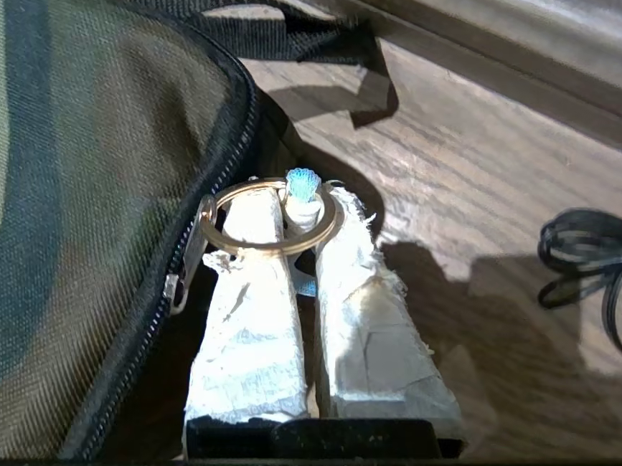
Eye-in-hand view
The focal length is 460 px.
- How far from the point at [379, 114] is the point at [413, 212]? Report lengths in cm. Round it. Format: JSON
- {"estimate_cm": 6}
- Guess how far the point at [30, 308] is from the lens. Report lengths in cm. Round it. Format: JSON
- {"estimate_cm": 14}
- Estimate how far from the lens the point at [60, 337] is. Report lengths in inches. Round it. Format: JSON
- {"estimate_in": 5}
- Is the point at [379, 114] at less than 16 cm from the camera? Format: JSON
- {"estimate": false}
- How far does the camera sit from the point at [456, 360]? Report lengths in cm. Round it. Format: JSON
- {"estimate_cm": 28}
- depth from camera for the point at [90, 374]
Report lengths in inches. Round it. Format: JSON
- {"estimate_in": 5}
